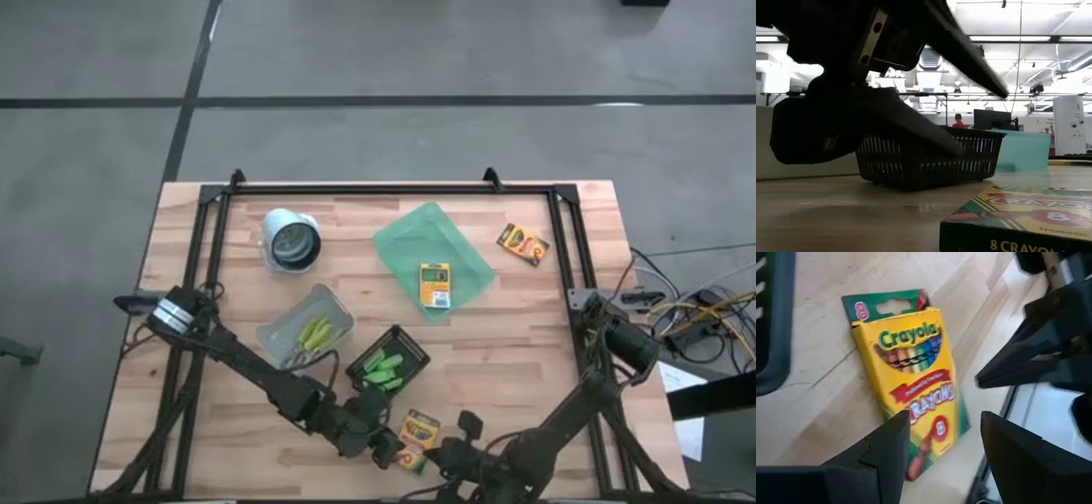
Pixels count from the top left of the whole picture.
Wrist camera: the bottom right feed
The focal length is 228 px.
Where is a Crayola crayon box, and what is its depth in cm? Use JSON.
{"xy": [912, 374], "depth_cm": 14.2}
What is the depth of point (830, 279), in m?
0.119
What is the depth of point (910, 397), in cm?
14.0
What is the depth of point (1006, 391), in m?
0.257
